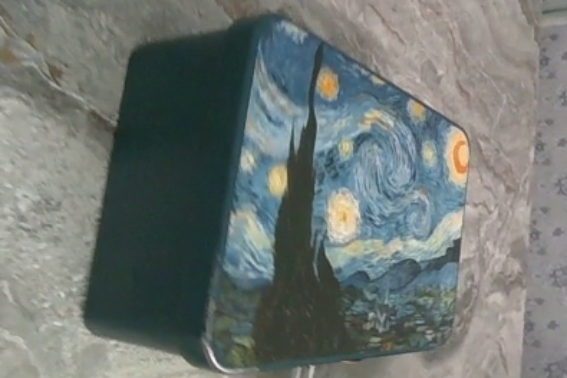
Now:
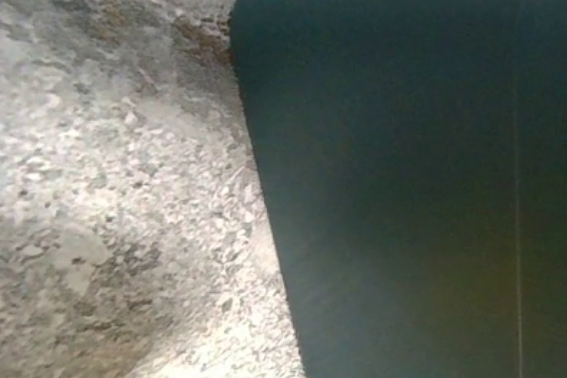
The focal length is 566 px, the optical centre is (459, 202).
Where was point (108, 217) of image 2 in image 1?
[42, 182]
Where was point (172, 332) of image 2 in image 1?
[58, 246]
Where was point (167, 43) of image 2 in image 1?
[84, 118]
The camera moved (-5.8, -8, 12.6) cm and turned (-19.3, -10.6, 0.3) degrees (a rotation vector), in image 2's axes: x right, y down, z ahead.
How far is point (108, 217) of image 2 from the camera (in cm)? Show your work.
In image 1: (42, 182)
Lens distortion: too large to triangulate
Depth by eye ≈ 8.7 cm
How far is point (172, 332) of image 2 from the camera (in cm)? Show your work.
In image 1: (58, 246)
Lens distortion: small
Without the rotation = (58, 246) rotated by (19.3, 10.6, -0.3) degrees = (190, 59)
Shift in y = 59 - 332 = -273 px
Pixels from centre = 59 - 202 = -143 px
Depth = (focal length × move down - pixels from centre × move ahead) / shift = (566 × (-8) - (-143) × 12.6) / (-273) = (-4528 - (-1801.8)) / (-273) = -2726.2 / (-273) = 10.0 cm
